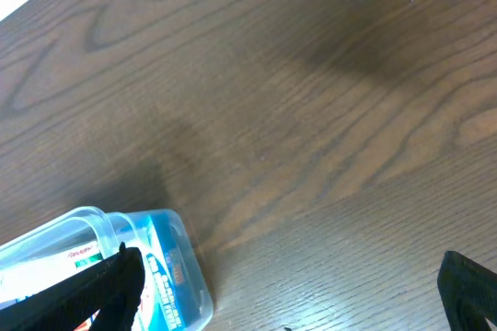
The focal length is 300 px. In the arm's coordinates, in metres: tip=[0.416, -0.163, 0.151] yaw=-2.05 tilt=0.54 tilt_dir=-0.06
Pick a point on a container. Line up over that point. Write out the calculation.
Container: pixel (67, 245)
Spot straight below the gripper: (336, 217)
Gap right in the image ≈ -0.193 m
Gap up in the image ≈ -0.019 m
Image right, in the arm's axes = (cos(yaw), sin(yaw)) = (cos(-2.05), sin(-2.05)) = (-0.461, -0.887)
Image up, in the arm's axes = (-sin(yaw), cos(yaw)) = (0.887, -0.461)
Move = gap right × image right + gap up × image up = -0.193 × (-0.461, -0.887) + (-0.019) × (0.887, -0.461) = (0.072, 0.180) m
New position = tip + move = (0.416, -0.163) + (0.072, 0.180) = (0.488, 0.017) m
Distance to move = √(0.072² + 0.180²) = 0.194 m
Lined up to begin with (within 0.02 m)? 0.194 ≥ 0.02, so no
